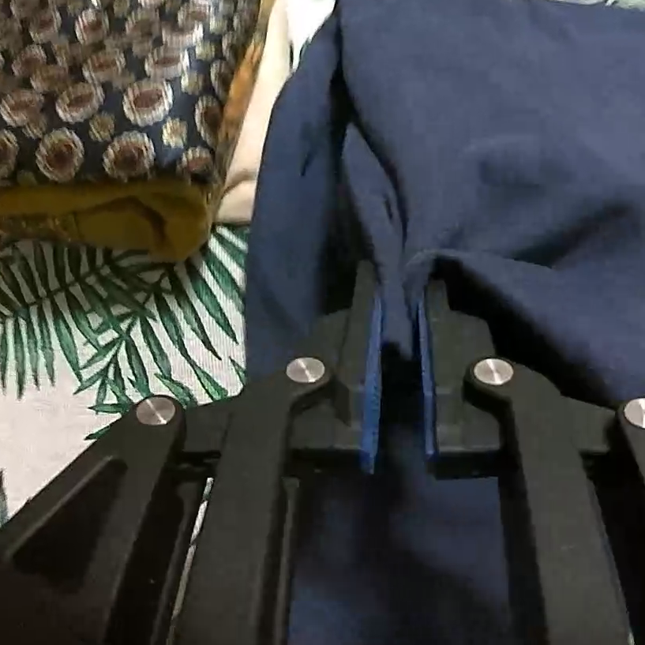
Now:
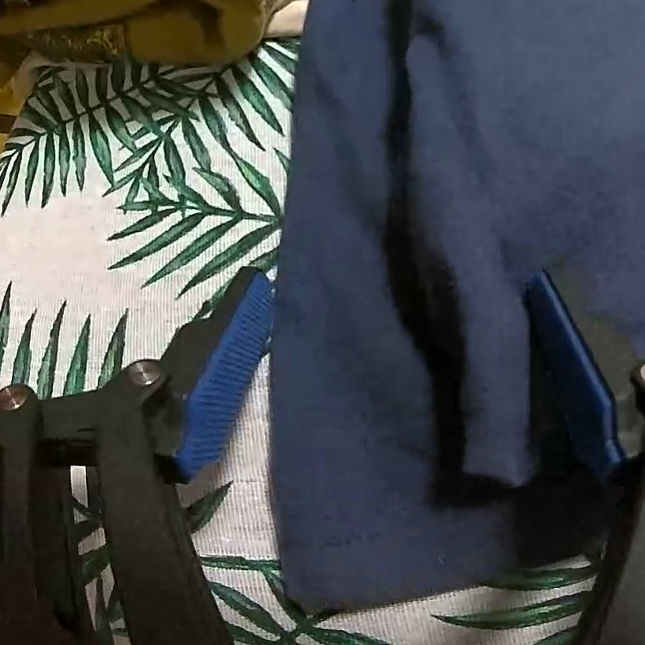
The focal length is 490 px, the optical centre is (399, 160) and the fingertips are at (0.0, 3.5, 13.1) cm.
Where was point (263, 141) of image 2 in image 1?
[218, 349]
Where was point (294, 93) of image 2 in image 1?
[245, 297]
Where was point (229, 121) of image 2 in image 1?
[185, 324]
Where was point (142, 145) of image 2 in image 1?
[105, 343]
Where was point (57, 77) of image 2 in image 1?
[15, 248]
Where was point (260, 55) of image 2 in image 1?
[211, 246]
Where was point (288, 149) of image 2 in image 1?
[243, 359]
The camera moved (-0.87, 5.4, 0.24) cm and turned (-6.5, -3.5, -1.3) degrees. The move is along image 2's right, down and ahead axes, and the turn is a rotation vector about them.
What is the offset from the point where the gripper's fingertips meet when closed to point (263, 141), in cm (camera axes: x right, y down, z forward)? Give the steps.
In image 1: (218, 349)
Lens distortion: too large to triangulate
Depth ≈ 16.4 cm
Right of the camera ≈ -4.7 cm
Down from the camera ≈ -0.7 cm
From the fingertips = (right, down, depth) - fingertips = (-4.7, -0.7, 16.4) - (0.0, 3.5, 13.1) = (-4.7, -4.2, 3.3) cm
Between the fingers? no
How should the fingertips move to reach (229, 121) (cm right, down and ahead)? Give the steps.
In image 1: (185, 324)
Lens distortion: too large to triangulate
Depth ≈ 16.8 cm
Right of the camera ≈ -6.1 cm
Down from the camera ≈ -1.4 cm
From the fingertips = (right, down, depth) - fingertips = (-6.1, -1.4, 16.8) - (0.0, 3.5, 13.1) = (-6.1, -4.9, 3.7) cm
Between the fingers? no
